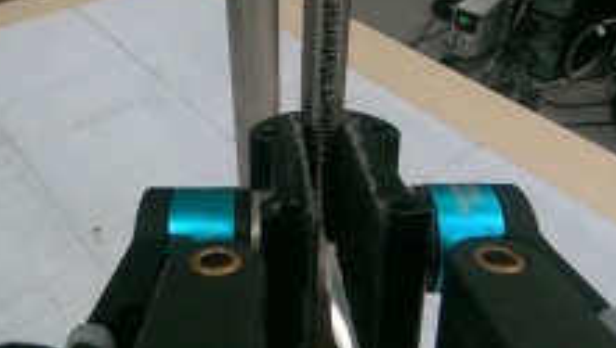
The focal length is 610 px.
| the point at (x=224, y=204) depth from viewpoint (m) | 0.087 |
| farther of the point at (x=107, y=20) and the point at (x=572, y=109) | point at (x=572, y=109) |
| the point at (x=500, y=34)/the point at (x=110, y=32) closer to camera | point at (x=110, y=32) |
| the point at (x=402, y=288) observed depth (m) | 0.081 |
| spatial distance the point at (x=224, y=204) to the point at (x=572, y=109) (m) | 1.695 |
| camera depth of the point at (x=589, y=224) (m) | 0.373 |
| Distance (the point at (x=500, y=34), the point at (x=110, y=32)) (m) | 1.436 |
